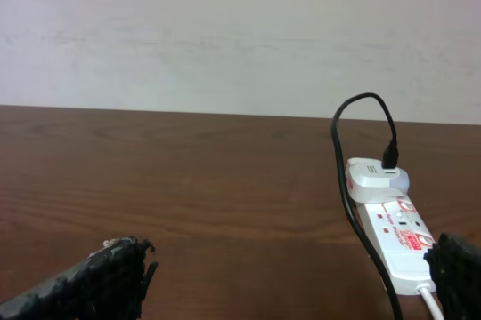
(1) gripper to the white adapter located at <396, 231>: go left or go right?
Solution: right
(2) how much further forward from the gripper tips to the white adapter located at <396, 231>
(Unit: metres) Number only.
Solution: 0.173
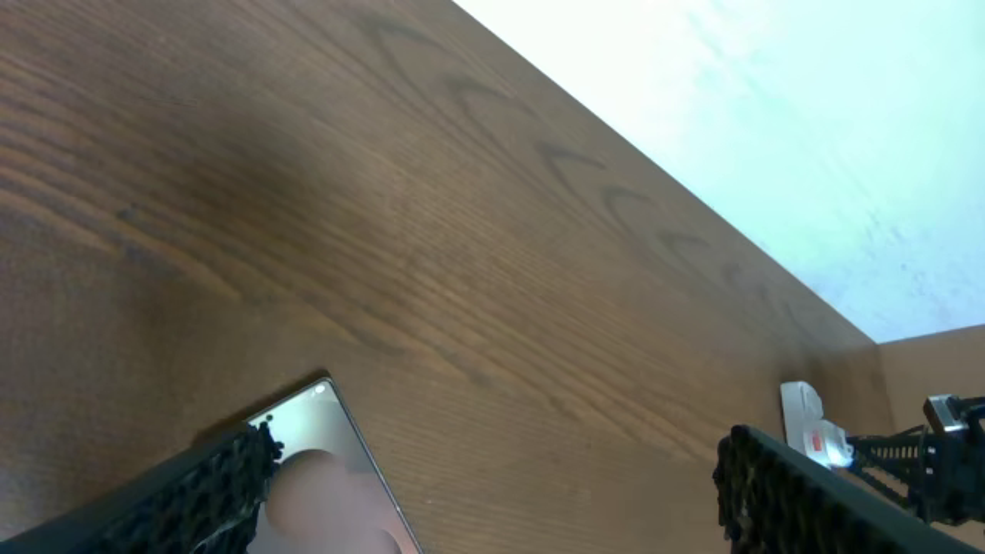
(3) gripper to the phone located at <330, 510>: go left or go right?
Solution: left
(4) how much further forward from the gripper tips to the phone located at <330, 510>
(Unit: metres) Number only.
Solution: 0.114
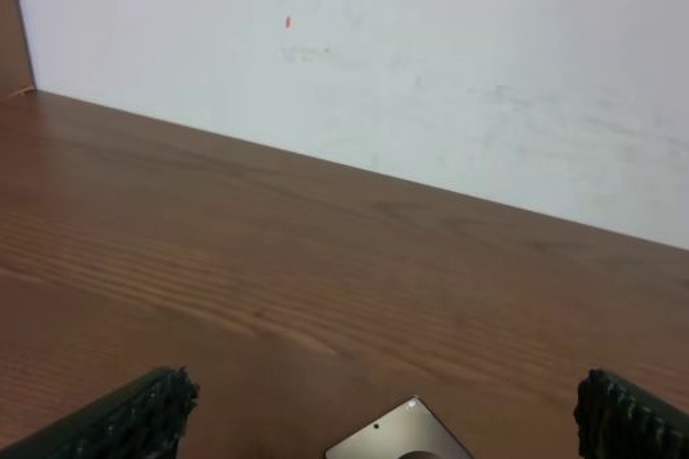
(5) gripper to the phone located at <403, 448>: go left or go right?
Solution: right
(6) how much further forward from the gripper tips to the phone located at <403, 448>
(Unit: metres) Number only.
Solution: 0.104
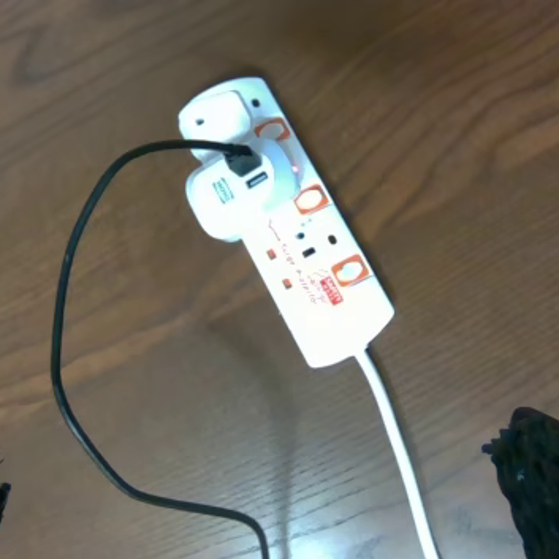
(7) gripper to the white adapter located at <263, 205>: go left or go right?
Solution: right
(8) how much further forward from the gripper tips to the white adapter located at <263, 205>
(Unit: metres) Number only.
Solution: 0.234
